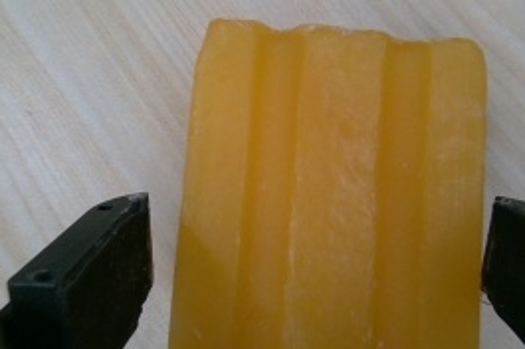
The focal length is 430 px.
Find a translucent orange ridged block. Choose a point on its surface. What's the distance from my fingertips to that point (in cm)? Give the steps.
Where the fingertips would meet: at (308, 209), depth ≈ 11.2 cm
Translucent orange ridged block: at (331, 234), depth ≈ 10.2 cm
Ahead = object depth - fingertip depth = 10.2 - 11.2 = -1.0 cm
Right of the fingertips ≈ 0.5 cm
Down from the fingertips ≈ 0.6 cm
Straight-line distance = sqrt(ahead^2 + right^2 + down^2) = sqrt((-1.0)^2 + 0.5^2 + 0.6^2) = 1.3 cm
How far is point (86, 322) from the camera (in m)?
0.067
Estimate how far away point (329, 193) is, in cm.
10.3
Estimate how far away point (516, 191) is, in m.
0.131
